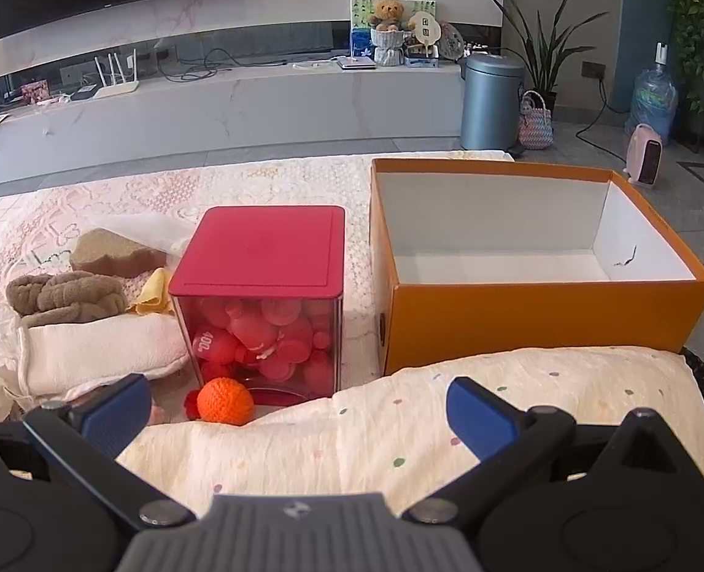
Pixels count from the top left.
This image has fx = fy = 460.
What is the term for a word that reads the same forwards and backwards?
A palindrome.
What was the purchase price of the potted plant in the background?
The price of the plant cannot be determined from the photo.
How much distance separates the camera from the surface at (105, 209)? Tell me briefly.
Roughly 61.3 cm.
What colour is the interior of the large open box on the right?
White.
Is the surface at (408, 454) nearer than 8.7 cm to the camera or not?
no
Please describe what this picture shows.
The picture shows a gripper facing a cloth-covered surface that holds a clear container with a red lid, an orange ball, a large open box and some folded fabric items, with a cabinet and a potted plant in the background.
Estimate how far from the lens the surface at (547, 114) is. Answer in a sentence.
It's 181.4 cm away.
does the red-lidded cube at (264, 301) exceed 40 cm in distance from the camera
no
